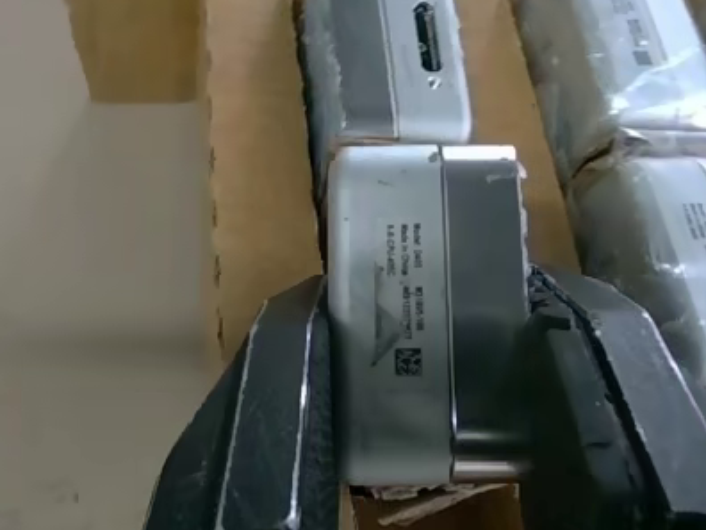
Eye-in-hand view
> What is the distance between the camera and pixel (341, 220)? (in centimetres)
It's about 8.6cm away.
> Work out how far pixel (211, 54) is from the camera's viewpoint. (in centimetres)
It's 12.4cm away.
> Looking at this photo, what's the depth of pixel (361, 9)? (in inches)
4.5in or so.
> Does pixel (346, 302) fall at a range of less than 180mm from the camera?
yes
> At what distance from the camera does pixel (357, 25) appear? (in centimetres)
11.4cm or so.
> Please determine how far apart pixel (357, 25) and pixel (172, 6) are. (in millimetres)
~43mm
